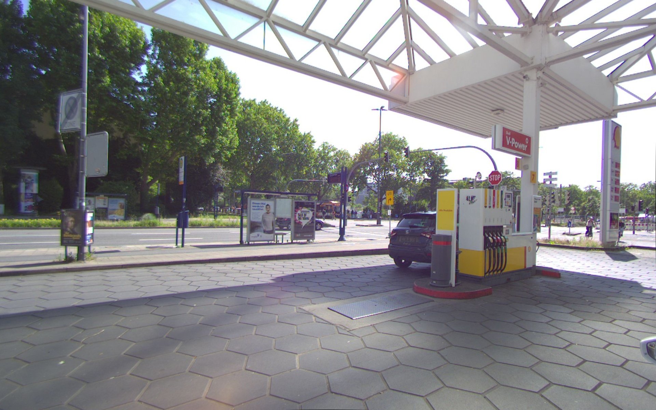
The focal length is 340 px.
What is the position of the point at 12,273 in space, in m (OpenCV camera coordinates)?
(-6.14, 1.23, 6.51)

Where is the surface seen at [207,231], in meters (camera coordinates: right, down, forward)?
(-7.67, 1.41, 20.90)

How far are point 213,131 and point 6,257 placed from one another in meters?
31.3

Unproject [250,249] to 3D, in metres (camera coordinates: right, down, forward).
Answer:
(-2.74, 1.41, 11.59)

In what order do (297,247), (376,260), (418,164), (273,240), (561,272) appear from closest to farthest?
(561,272)
(376,260)
(297,247)
(273,240)
(418,164)

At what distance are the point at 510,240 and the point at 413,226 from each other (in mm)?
2142

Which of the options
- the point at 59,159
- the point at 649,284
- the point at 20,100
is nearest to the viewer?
the point at 649,284

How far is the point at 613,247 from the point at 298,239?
14.0 meters

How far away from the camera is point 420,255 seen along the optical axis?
791 cm

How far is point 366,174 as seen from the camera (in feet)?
245

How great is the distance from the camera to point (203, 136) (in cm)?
4448

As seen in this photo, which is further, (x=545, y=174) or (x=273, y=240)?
(x=545, y=174)

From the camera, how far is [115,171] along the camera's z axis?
130 feet

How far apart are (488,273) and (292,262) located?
4.69 meters

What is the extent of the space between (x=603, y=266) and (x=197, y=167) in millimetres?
39852

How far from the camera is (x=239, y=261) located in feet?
29.4

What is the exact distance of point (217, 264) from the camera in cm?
835

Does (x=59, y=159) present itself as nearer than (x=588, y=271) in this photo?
No

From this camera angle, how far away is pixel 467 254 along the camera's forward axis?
22.4 feet

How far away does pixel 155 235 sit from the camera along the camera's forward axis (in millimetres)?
17624

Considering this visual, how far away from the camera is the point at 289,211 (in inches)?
635

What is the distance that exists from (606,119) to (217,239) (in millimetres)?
19651

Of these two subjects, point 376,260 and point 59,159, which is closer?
point 376,260
